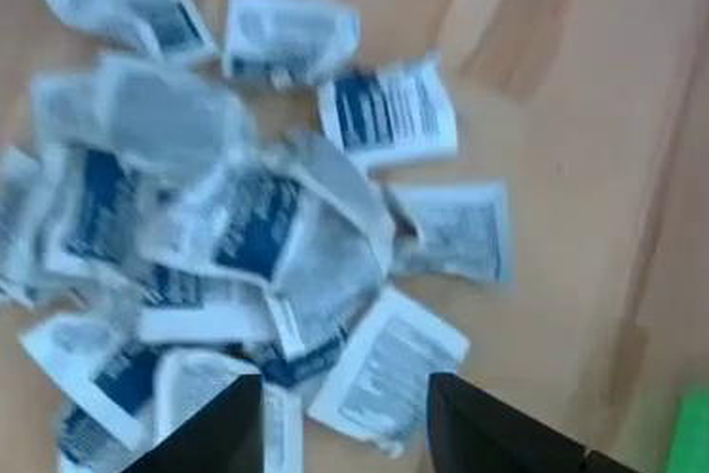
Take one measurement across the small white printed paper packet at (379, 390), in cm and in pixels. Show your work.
Physical size ≈ 5.0 cm
Endpoints: (352, 435), (430, 311)
Apparent size = √((430 − 352)² + (435 − 311)²) = 146 px
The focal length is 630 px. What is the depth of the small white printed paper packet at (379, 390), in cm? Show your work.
Distance = focal length × physical size / apparent size = 630 × 5.0 / 146 = 21.6 cm
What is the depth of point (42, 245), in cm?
19.8
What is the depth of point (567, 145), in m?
0.232
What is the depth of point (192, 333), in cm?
18.8
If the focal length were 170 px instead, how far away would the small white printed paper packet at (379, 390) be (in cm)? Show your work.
Distance = focal length × physical size / apparent size = 170 × 5.0 / 146 = 5.8 cm
